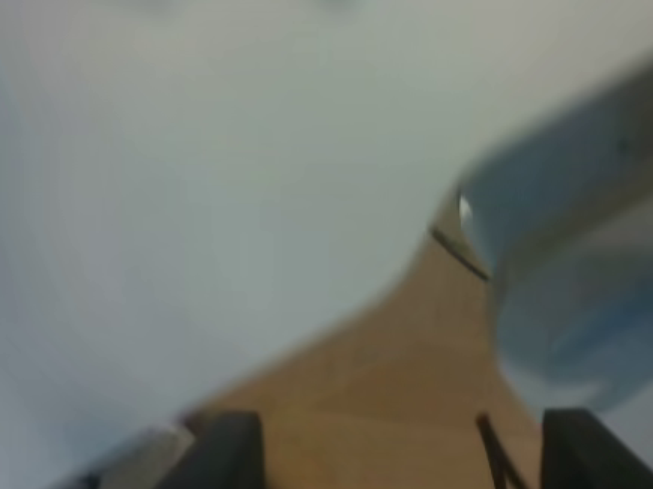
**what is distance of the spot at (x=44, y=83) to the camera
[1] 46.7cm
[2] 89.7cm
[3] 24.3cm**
[3]

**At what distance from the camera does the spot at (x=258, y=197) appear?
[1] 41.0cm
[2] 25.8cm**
[2]

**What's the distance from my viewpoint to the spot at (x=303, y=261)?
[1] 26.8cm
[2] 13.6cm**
[1]

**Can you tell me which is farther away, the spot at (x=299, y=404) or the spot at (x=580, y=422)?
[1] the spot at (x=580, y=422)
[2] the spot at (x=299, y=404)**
[2]

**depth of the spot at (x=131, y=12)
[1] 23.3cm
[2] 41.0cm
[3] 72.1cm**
[1]

